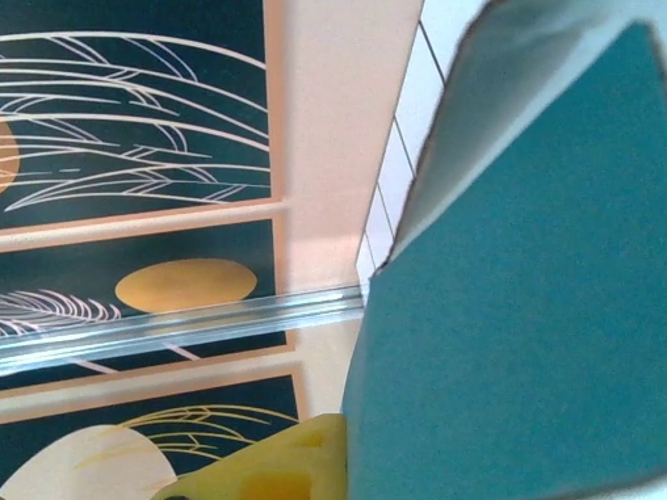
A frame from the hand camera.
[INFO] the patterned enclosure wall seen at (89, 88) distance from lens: 37 centimeters
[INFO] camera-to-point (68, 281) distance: 61 centimeters
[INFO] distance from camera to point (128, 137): 42 centimeters
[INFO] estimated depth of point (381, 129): 47 centimeters
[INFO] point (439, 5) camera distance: 33 centimeters
